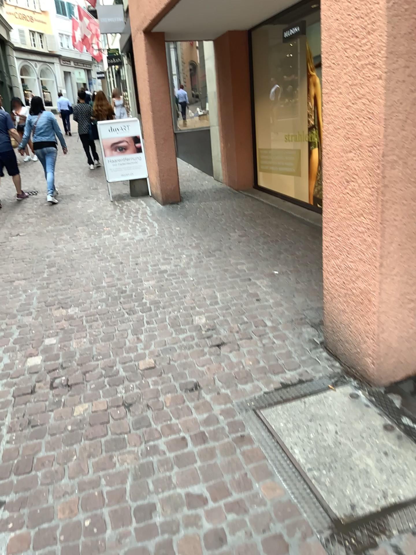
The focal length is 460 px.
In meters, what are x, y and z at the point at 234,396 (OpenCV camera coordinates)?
(0.14, 0.67, 2.45)

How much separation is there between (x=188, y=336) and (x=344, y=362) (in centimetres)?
101

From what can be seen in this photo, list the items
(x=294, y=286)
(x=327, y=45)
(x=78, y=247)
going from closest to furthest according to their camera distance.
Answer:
1. (x=327, y=45)
2. (x=294, y=286)
3. (x=78, y=247)

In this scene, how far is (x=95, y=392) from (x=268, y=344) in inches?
42.8

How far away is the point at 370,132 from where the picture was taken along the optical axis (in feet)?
7.12

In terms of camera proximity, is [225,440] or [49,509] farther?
[225,440]

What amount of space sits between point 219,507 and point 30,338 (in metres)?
1.95

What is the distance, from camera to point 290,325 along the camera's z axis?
311cm

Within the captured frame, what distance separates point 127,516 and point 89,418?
0.67 m

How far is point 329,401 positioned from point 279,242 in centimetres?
241

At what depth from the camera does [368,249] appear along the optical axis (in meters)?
2.34

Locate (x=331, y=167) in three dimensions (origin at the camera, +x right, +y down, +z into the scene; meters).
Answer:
(0.65, -0.54, 2.39)

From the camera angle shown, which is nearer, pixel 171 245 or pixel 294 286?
pixel 294 286

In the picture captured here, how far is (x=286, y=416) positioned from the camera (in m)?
2.29

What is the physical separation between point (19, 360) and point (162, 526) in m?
1.64

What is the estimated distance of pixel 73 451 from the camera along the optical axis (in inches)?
85.2

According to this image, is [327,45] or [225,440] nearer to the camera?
[225,440]

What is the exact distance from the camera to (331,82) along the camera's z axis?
231 cm

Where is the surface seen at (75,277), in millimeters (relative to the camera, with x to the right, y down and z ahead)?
(-1188, 55, 4172)

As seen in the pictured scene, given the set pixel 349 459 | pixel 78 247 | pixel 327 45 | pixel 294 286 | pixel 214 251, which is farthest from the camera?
pixel 78 247

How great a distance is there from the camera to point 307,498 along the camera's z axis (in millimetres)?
1817

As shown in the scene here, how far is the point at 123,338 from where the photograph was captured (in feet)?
10.3

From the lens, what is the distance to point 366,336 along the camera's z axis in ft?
8.15
